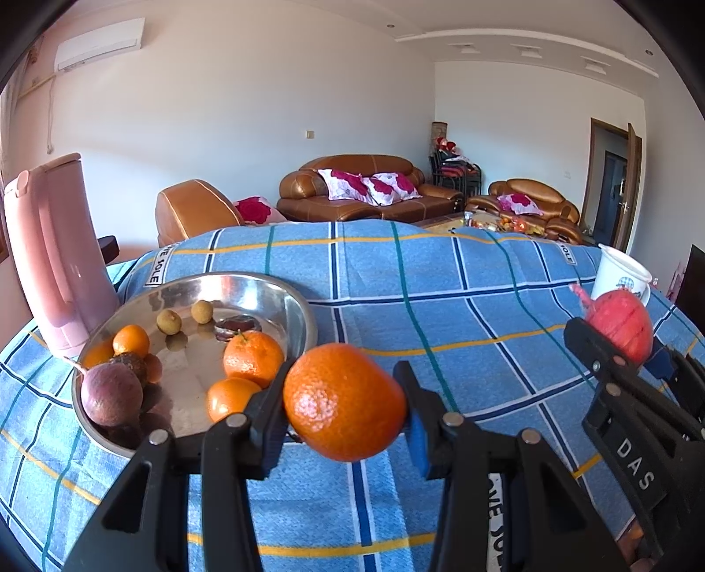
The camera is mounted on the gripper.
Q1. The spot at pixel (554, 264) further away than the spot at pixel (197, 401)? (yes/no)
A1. Yes.

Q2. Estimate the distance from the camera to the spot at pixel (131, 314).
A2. 22.7 centimeters.

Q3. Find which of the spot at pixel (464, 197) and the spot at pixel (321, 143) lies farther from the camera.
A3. The spot at pixel (464, 197).

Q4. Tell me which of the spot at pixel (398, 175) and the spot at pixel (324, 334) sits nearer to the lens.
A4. The spot at pixel (324, 334).

